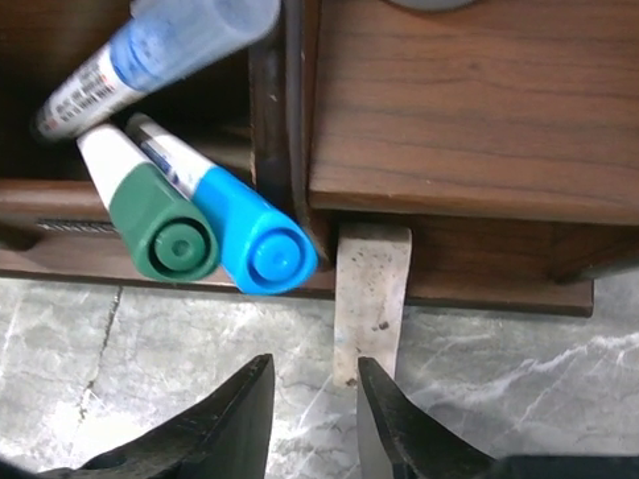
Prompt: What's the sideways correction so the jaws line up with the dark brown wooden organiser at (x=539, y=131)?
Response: Approximately 4.3 cm to the right.

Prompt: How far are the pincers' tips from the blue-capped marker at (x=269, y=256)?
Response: About 8.1 cm straight-line.

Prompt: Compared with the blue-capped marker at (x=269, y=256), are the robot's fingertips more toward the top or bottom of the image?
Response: The robot's fingertips are closer to the bottom edge than the blue-capped marker at (x=269, y=256).

